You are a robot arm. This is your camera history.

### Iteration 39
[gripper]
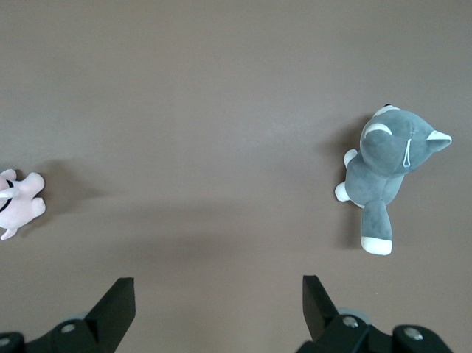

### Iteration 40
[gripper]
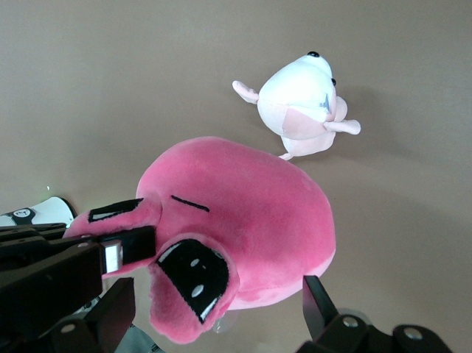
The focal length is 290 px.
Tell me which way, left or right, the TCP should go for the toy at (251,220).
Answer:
right
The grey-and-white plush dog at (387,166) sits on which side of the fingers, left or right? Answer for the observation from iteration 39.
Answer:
right
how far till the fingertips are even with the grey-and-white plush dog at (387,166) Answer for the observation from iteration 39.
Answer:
322 mm
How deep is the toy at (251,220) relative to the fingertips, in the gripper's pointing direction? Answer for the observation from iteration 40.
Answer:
29 mm
